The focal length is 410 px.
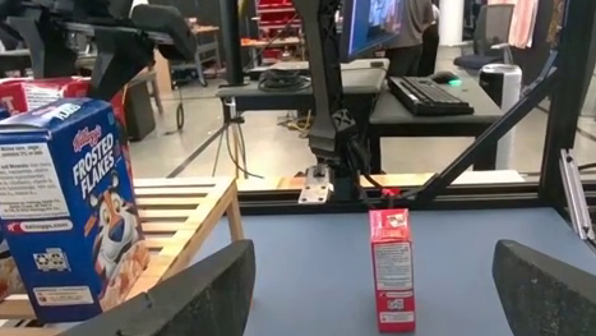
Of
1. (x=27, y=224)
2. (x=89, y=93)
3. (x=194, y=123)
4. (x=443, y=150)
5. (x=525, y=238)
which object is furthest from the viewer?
(x=194, y=123)

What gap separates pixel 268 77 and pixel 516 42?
4.43 metres

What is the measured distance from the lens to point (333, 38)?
2.106 feet

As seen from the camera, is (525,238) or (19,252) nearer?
(19,252)

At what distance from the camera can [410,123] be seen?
105.0 cm

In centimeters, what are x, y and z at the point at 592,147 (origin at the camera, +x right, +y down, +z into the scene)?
(230.3, -16.3, 301.2)

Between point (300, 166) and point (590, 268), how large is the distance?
2718 millimetres

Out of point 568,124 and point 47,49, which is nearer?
point 47,49

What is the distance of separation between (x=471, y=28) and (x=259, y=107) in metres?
4.84

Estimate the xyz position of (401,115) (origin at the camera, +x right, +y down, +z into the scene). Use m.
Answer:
(0.277, -0.139, 1.087)

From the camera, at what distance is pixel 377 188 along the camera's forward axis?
75.5 centimetres

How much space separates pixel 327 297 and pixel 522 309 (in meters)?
0.45

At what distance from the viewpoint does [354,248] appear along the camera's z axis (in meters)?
0.61

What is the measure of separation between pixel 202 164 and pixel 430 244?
10.419 feet

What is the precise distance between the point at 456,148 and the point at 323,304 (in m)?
2.85

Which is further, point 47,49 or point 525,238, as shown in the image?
point 525,238

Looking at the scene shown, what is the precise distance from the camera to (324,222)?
0.69 m

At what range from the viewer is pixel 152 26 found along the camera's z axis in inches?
14.93

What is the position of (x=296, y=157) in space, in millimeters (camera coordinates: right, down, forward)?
(-2, -80, 3394)

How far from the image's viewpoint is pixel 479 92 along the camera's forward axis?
1231mm

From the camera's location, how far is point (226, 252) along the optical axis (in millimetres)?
97

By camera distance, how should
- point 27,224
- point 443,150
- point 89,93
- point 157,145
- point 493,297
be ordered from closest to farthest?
point 27,224, point 89,93, point 493,297, point 443,150, point 157,145

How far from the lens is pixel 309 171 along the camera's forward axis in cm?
86.1
